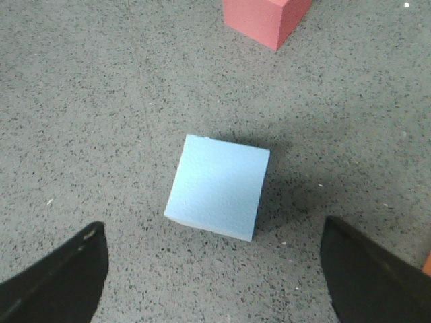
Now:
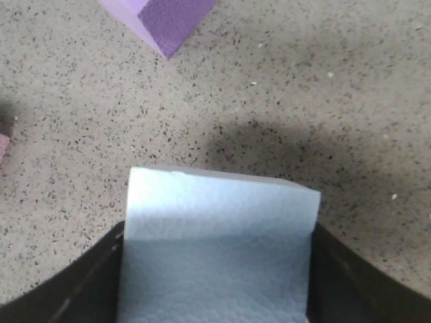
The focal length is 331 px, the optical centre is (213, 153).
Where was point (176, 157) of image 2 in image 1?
out of view
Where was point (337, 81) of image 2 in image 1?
[33, 125]
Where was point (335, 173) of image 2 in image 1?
[36, 182]
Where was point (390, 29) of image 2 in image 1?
[62, 87]
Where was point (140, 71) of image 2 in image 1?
out of view
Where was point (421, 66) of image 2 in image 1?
[82, 103]
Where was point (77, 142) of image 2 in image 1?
out of view
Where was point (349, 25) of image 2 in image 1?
[38, 91]
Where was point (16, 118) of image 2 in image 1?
out of view
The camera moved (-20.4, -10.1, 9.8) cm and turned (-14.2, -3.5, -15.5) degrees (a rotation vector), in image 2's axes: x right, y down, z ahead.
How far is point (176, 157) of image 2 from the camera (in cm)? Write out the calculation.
Match in image 1: out of view, so can't triangulate
Depth ≈ 21.1 cm
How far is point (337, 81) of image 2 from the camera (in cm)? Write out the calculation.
Match in image 1: (33, 125)
Lens distortion: small
Corrected for the turn = (33, 125) rotated by (14.2, 3.5, 15.5) degrees = (72, -6)
Parallax in x = 72 − 337 = -265 px
Pixels from centre = 72 − 213 = -141 px
Depth = (focal length × move right − pixels from centre × move ahead) ÷ parallax = (331 × (-20.4) − (-141) × 9.8) ÷ (-265) = (-6752.4 − (-1381.8)) ÷ (-265) = -5370.6 ÷ (-265) = 20.3 cm
